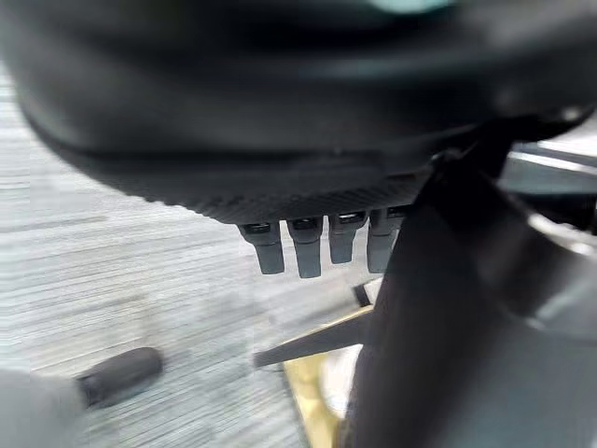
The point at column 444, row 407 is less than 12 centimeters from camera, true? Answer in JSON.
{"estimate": true}

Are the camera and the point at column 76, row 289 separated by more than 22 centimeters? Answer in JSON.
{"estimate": true}

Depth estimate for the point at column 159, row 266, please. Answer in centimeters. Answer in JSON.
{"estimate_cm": 58.3}

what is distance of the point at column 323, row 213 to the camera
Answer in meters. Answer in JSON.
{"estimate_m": 0.091}

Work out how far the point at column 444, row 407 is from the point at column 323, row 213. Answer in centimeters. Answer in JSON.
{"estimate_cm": 5.8}

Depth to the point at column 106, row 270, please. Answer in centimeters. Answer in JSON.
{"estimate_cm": 54.4}

